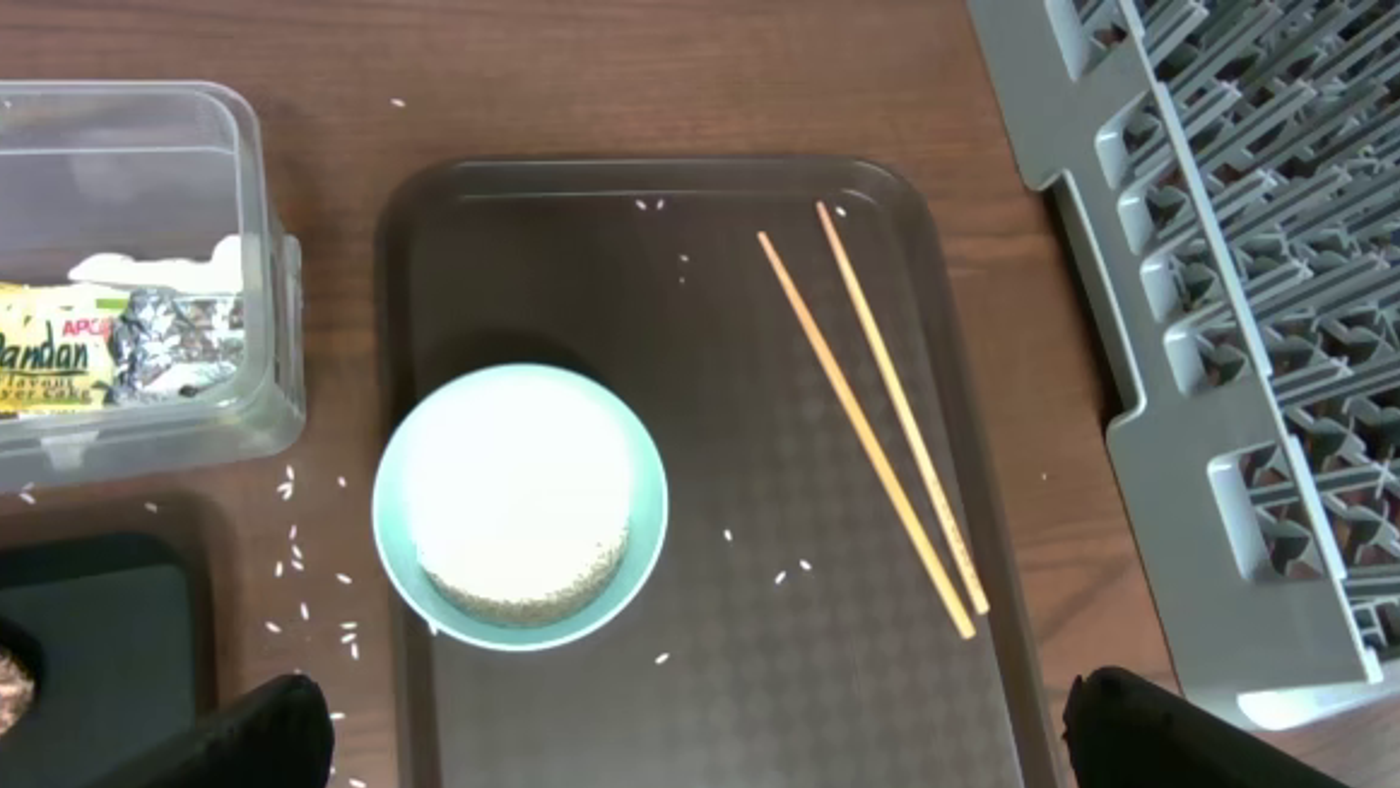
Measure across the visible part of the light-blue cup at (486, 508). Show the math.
True size ≈ 12.0 cm
Opposite edges: (372, 508), (668, 508)
Size in pixels = 668 - 372 = 296 px
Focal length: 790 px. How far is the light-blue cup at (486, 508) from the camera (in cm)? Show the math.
Distance = focal length · true size / size in pixels = 790 · 12.0 / 296 = 32.0 cm
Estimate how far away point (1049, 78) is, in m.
0.459
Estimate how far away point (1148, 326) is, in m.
0.414
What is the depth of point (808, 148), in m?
0.461
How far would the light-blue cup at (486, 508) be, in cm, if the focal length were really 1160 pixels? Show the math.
Distance = focal length · true size / size in pixels = 1160 · 12.0 / 296 = 47.0 cm
